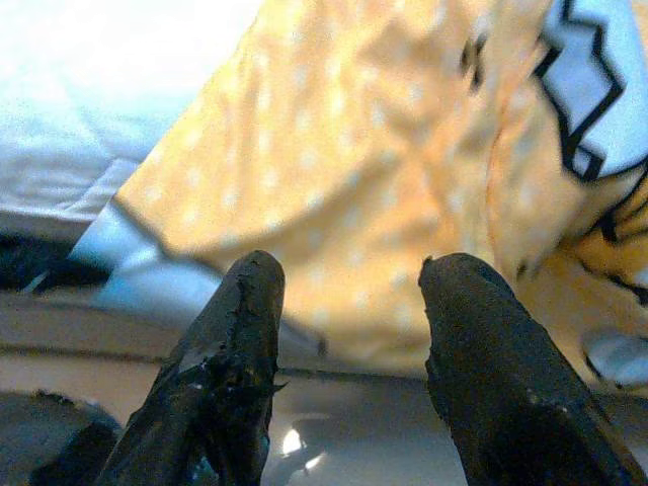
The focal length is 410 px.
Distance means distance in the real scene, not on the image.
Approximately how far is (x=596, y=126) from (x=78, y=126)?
36.6 cm

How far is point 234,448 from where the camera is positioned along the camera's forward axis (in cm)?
6.3

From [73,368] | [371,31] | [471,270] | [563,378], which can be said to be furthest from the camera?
[73,368]

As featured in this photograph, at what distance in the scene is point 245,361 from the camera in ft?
0.213

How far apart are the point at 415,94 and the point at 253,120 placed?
10.4 cm

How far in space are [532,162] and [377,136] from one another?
93 mm

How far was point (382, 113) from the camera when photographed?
25.7 centimetres

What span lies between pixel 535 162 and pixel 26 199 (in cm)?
41.0

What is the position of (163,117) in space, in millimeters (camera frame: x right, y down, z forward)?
(-125, -95, 321)

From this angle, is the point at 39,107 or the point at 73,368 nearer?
the point at 39,107

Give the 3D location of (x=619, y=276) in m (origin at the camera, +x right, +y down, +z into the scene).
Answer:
(0.206, 0.026, 0.285)

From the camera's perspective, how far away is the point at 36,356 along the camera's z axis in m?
0.881

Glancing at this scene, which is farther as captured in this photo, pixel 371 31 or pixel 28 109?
pixel 28 109

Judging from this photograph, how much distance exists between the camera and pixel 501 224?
0.854ft

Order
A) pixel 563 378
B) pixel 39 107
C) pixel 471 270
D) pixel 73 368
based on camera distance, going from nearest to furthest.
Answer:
1. pixel 563 378
2. pixel 471 270
3. pixel 39 107
4. pixel 73 368

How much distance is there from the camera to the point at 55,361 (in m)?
0.872

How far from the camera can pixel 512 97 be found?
23.9 cm

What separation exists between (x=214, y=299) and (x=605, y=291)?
319mm

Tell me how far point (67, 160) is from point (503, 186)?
337mm

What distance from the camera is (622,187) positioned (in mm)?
238

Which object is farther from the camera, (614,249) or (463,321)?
(614,249)

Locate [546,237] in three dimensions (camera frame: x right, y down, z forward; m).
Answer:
(0.142, -0.002, 0.262)

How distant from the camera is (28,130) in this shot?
339 mm
